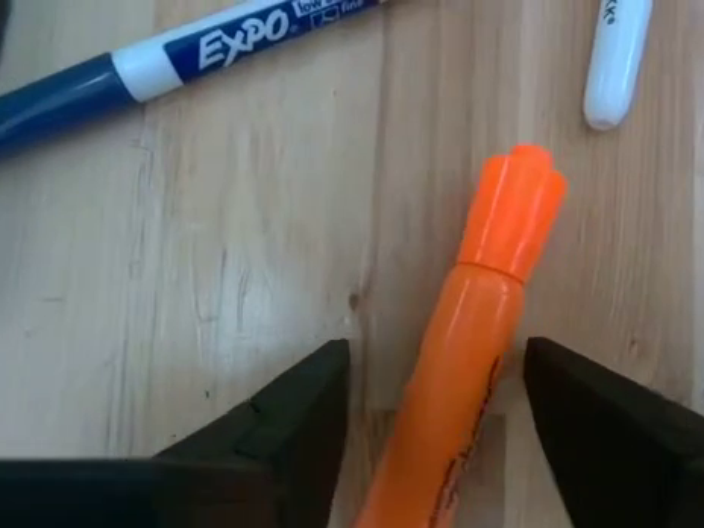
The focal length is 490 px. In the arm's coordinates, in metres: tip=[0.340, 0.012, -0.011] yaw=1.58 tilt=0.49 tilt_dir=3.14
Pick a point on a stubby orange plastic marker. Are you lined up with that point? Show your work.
Stubby orange plastic marker: pixel (462, 361)
Going straight down, the gripper lands at: (443, 363)
Gap right in the picture ≈ 0.002 m
Gap up in the picture ≈ 0.001 m
Picture right, in the arm's axes = (cos(yaw), sin(yaw)) = (cos(1.58), sin(1.58)) = (-0.009, 1.000)
Picture up, in the arm's axes = (-sin(yaw), cos(yaw)) = (-1.000, -0.009)
Move = gap right × picture right + gap up × picture up = 0.002 × (-0.009, 1.000) + 0.001 × (-1.000, -0.009) = (-0.001, 0.002) m
Target = tip + move = (0.340, 0.012) + (-0.001, 0.002) = (0.339, 0.014) m
Length of the move = √((-0.001)² + 0.002²) = 0.002 m
Lined up (within 0.02 m)? 0.002 < 0.02, so yes
